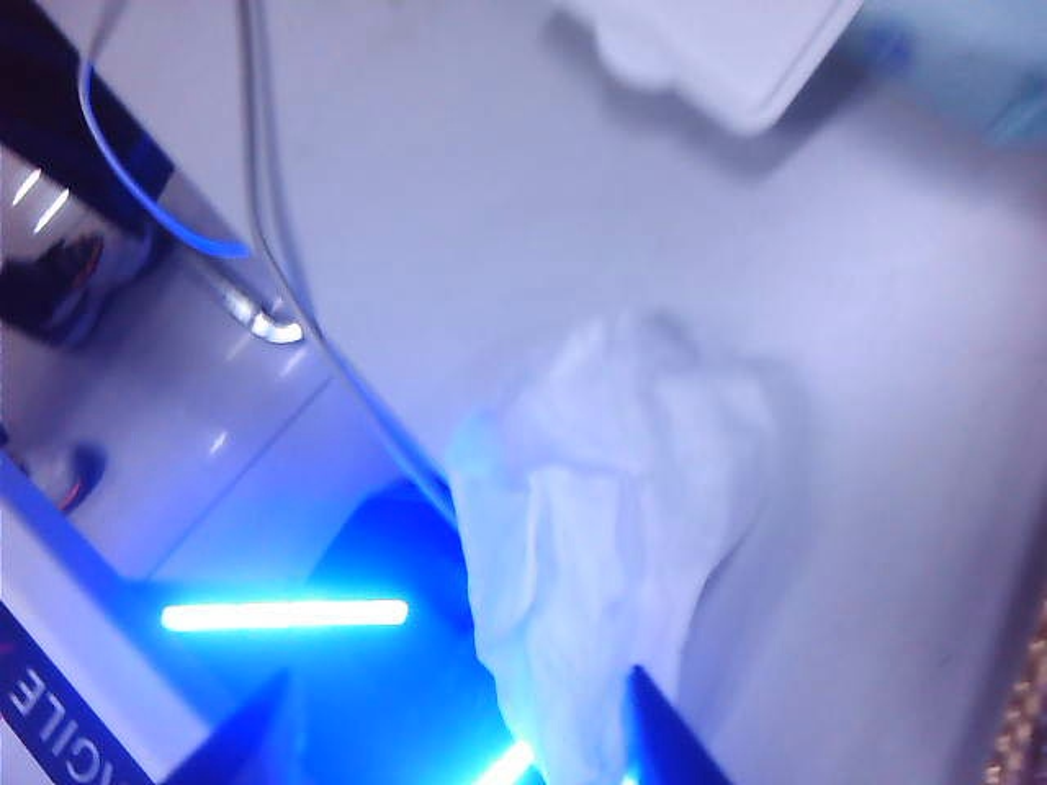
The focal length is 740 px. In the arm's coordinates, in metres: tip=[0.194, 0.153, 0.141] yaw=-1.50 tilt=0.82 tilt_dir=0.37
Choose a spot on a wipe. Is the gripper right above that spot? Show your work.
Wipe: pixel (606, 489)
Spot straight below the gripper: (616, 623)
Offset right in the image: about -0.002 m
Offset up in the image: about 0.032 m
Image right, in the arm's axes = (cos(yaw), sin(yaw)) = (cos(-1.50), sin(-1.50)) = (0.071, -0.997)
Image up, in the arm's axes = (-sin(yaw), cos(yaw)) = (0.997, 0.071)
Move = offset right * image right + offset up * image up = -0.002 * (0.071, -0.997) + 0.032 * (0.997, 0.071) = (0.032, 0.004) m
New position = tip + move = (0.194, 0.153) + (0.032, 0.004) = (0.226, 0.157) m
Length of the move = sqrt(0.032^2 + 0.004^2) = 0.032 m
Lined up (within 0.02 m)? 0.032 >= 0.02, so no
